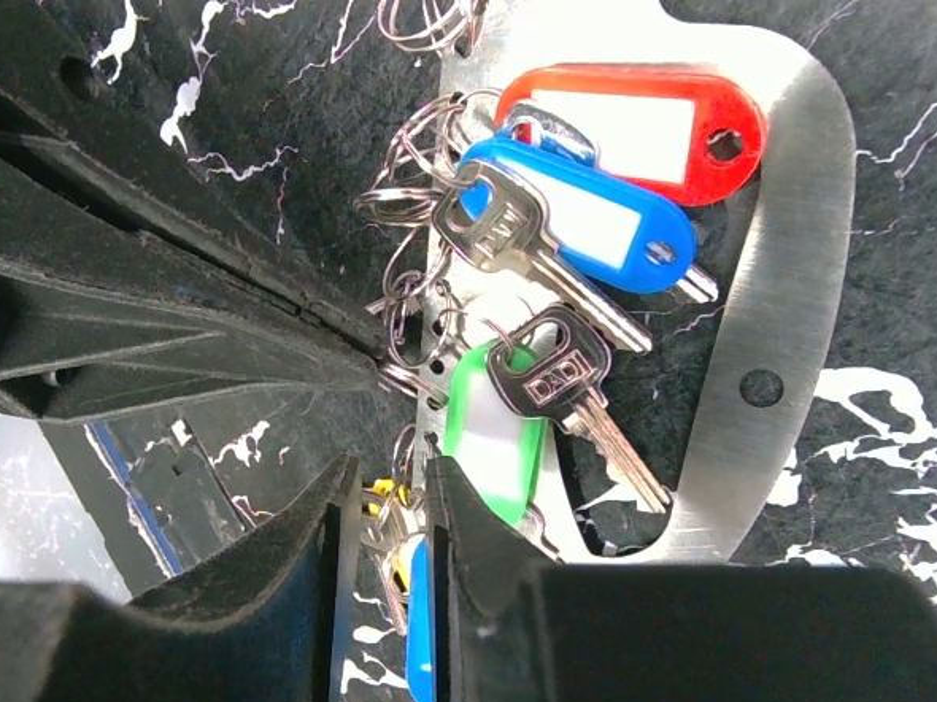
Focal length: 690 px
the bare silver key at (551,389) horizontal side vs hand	Right
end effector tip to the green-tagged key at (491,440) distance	3cm
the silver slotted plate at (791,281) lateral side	Right
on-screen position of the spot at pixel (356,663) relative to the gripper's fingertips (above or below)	Below
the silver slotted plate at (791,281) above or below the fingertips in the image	Above
